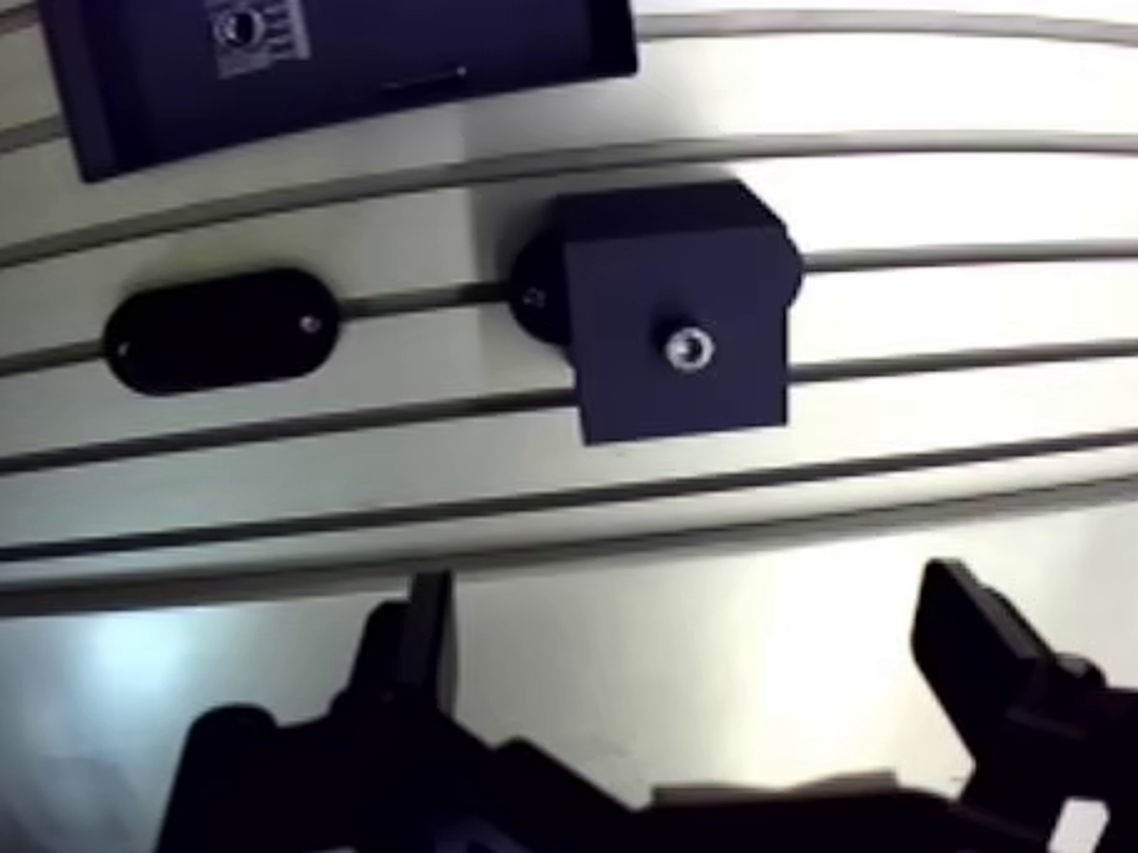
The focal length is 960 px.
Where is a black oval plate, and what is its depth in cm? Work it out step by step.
Position in the image: (238, 330)
Opposite edges: (214, 281), (230, 385)
Size in the image = sqrt((230 - 214)^2 + (385 - 281)^2) = 105 px
Real size: about 4.3 cm
Depth = focal length * real size / size in the image = 960 * 4.3 / 105 = 39.3 cm
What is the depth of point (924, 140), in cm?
35.2
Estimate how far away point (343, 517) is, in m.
0.439
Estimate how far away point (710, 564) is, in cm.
43.8
